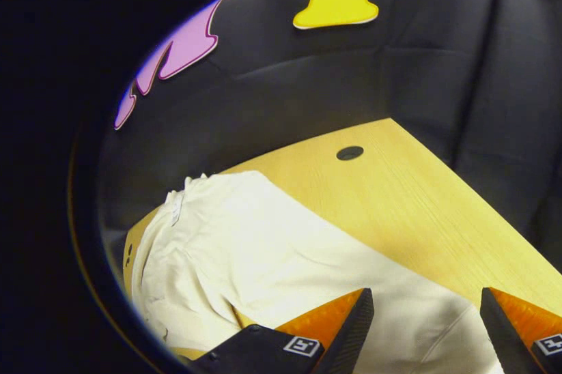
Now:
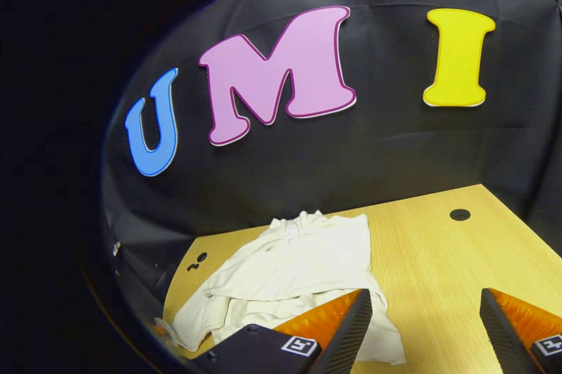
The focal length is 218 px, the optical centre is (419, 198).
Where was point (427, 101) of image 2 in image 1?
[298, 25]
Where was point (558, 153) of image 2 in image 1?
[489, 75]
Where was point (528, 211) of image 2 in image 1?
[456, 149]
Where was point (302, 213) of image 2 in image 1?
[187, 179]
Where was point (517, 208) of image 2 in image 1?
[440, 147]
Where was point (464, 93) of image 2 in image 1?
[348, 11]
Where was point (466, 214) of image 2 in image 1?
[358, 152]
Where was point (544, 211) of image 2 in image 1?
[477, 149]
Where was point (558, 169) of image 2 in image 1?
[490, 95]
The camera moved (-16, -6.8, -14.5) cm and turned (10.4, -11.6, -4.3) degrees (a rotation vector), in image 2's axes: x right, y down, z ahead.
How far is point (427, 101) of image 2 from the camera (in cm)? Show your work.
Same point in image 1: (298, 25)
Lens distortion: too large to triangulate
Estimated depth ≈ 47.0 cm
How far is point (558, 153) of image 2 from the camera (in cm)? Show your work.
Same point in image 1: (489, 75)
Lens distortion: too large to triangulate
Estimated depth ≈ 54.1 cm
